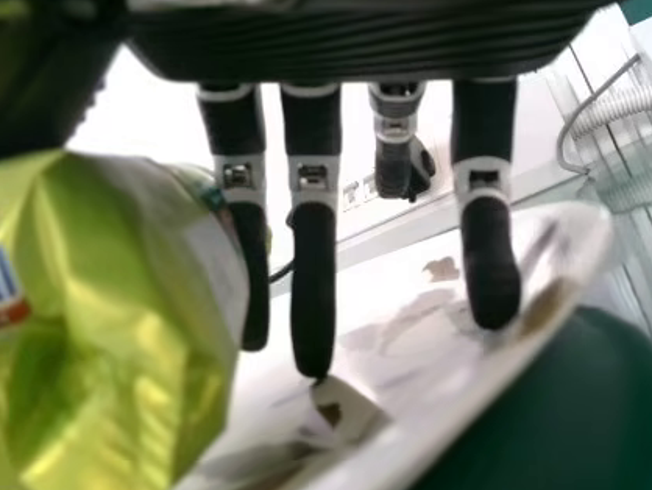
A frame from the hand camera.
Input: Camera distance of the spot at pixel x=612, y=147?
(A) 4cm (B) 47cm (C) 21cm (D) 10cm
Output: B
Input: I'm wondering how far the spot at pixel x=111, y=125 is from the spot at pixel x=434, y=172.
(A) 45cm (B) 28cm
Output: A
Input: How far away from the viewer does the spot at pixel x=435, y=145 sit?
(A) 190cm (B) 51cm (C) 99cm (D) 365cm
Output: B
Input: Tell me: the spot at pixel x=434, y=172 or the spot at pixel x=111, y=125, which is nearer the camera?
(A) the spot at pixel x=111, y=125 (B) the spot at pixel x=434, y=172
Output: B
